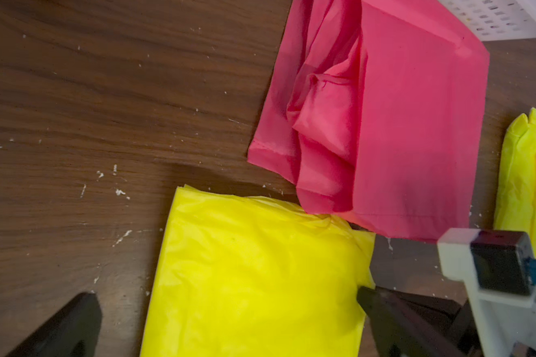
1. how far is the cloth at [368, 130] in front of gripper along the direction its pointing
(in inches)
6.3in
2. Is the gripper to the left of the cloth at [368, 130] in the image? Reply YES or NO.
YES
